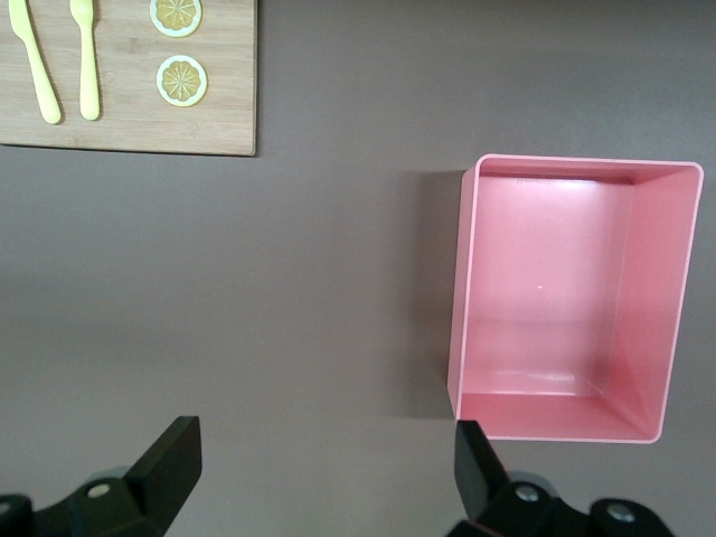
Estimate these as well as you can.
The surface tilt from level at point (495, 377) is 1 degree.
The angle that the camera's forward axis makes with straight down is 10 degrees.
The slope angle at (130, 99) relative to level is 1 degree.
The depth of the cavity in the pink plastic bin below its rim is 9.6 cm.
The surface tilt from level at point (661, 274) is 89 degrees.
